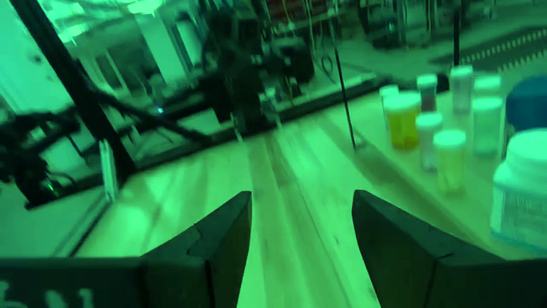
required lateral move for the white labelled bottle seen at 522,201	right
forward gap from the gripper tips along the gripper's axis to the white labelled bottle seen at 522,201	7 centimeters
